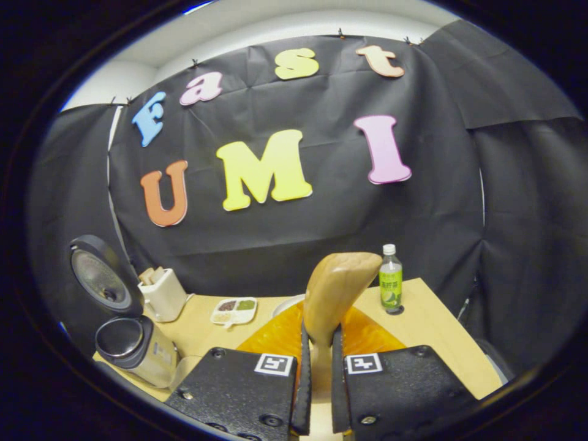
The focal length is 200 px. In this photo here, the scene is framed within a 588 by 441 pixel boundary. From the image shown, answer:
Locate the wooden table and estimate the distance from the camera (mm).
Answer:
[443,343], 258 mm

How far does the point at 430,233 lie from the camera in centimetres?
65.5

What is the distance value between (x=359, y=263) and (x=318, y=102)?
0.82m

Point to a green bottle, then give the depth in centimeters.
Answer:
[391, 285], 43.9 centimeters

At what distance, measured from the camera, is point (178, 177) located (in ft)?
2.52

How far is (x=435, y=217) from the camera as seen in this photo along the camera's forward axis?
639 mm

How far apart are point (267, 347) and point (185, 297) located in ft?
2.70

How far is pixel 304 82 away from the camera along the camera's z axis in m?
0.66

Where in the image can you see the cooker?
(136, 346)

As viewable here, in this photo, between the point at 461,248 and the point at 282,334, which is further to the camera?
the point at 461,248

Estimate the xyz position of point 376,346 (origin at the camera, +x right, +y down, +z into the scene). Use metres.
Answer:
(0.039, 0.072, 0.072)

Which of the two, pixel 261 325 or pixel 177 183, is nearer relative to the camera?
pixel 261 325

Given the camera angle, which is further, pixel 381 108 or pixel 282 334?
pixel 381 108

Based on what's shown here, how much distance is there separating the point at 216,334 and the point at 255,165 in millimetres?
699

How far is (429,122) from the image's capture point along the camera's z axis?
22.26 inches

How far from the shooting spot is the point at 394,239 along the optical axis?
691mm

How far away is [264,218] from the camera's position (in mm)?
761

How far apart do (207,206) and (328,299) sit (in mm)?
792

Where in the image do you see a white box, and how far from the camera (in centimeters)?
(163, 294), 54.0 centimeters

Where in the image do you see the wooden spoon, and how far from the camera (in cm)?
[334,293], 8.7 cm

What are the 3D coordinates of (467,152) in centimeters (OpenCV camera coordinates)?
(71.6, -33.8, 53.3)

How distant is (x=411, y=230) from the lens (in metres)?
0.67
